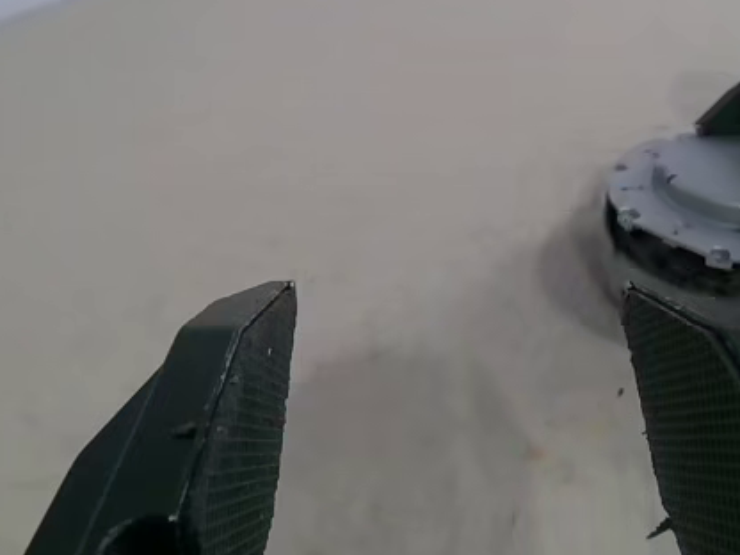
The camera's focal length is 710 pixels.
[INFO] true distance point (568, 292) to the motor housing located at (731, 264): 6.4 cm.
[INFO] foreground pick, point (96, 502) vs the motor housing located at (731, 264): Point (96, 502).
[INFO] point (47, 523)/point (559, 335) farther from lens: Point (559, 335).
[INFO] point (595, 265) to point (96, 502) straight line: 23.8 cm.
